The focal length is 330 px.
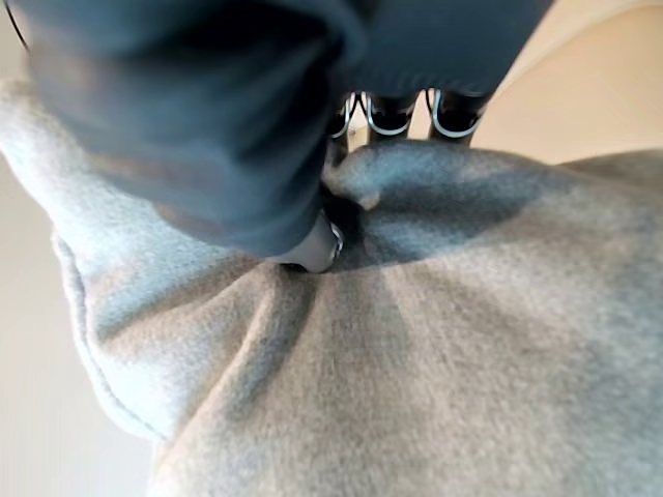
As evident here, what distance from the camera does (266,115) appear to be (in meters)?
0.06

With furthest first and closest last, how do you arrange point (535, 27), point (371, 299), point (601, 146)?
point (601, 146)
point (371, 299)
point (535, 27)

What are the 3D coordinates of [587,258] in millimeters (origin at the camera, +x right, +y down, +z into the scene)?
(75, -2, 90)

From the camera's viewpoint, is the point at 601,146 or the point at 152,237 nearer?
the point at 152,237

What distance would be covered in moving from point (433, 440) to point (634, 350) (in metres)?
0.06

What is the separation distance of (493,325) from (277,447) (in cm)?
6.7

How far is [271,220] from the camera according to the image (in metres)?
0.07

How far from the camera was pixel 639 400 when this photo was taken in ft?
0.25

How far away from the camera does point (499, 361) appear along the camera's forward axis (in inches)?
3.47

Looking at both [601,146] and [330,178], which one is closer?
[330,178]

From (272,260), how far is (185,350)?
1.44 inches

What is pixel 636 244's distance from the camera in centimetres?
8.9

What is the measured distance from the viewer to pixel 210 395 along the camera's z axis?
90 mm

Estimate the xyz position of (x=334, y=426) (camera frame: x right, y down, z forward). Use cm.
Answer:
(0.5, 4.2, 8.6)

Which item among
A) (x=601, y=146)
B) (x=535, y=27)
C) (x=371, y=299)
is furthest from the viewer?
(x=601, y=146)

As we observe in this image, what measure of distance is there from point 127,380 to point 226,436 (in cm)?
3.8

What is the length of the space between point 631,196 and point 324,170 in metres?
0.09

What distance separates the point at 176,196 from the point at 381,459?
78mm

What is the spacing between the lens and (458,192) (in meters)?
0.10

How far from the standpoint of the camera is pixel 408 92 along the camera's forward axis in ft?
0.29

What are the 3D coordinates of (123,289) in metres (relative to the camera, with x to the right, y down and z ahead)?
(-0.059, 0.008, 0.101)

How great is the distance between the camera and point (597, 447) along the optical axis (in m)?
0.07
